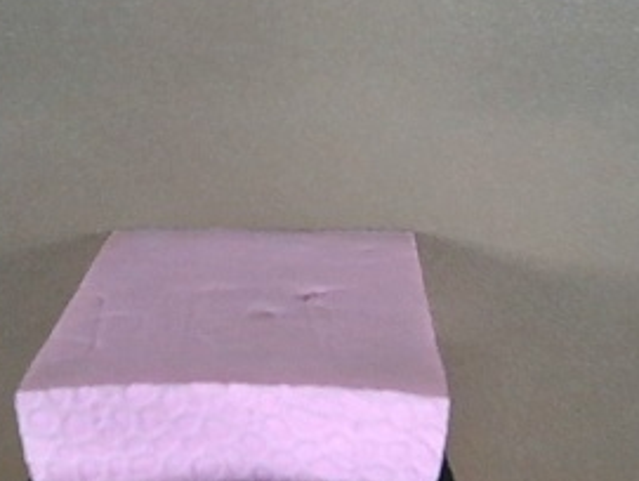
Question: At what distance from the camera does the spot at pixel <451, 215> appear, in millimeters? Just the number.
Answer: 181

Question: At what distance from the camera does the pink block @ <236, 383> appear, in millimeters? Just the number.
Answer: 125

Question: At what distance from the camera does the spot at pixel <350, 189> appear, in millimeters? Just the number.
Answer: 180

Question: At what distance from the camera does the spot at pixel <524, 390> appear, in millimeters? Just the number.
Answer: 194

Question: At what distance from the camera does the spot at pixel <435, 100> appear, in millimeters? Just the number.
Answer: 173

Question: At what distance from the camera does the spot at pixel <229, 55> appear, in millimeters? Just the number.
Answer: 171

